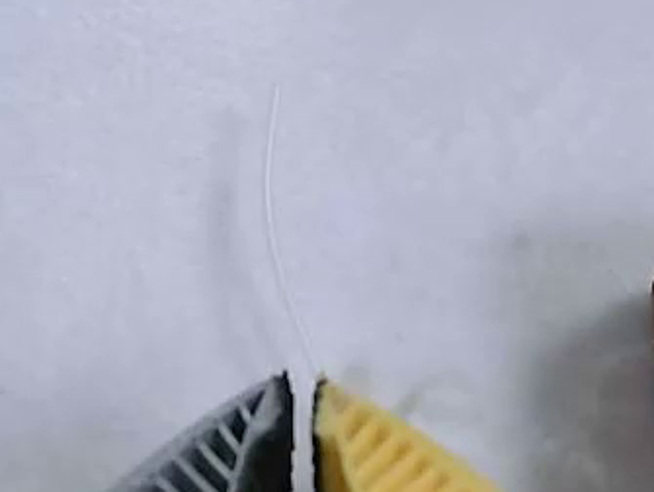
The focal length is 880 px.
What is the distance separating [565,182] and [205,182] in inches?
3.64

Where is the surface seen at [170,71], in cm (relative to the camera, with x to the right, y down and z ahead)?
(-4.3, -4.9, 24.9)

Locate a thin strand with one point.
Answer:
(268, 190)

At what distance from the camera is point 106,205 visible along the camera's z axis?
228 mm

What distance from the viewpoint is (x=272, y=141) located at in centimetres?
23.5

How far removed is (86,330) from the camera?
211 mm

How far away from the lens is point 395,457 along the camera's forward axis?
115 mm

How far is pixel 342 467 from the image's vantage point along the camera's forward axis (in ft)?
0.376

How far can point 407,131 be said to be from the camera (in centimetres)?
23.4

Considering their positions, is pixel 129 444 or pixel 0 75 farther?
pixel 0 75

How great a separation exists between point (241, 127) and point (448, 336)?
0.265 feet

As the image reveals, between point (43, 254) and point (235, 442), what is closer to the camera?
point (235, 442)

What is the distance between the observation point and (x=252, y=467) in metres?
0.111

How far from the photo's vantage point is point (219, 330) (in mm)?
209

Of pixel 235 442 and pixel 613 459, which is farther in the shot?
pixel 613 459

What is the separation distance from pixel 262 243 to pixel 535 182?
71 mm

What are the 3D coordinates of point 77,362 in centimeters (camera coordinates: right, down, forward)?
(-5.8, 2.7, 20.7)

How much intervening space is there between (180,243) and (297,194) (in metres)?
0.032
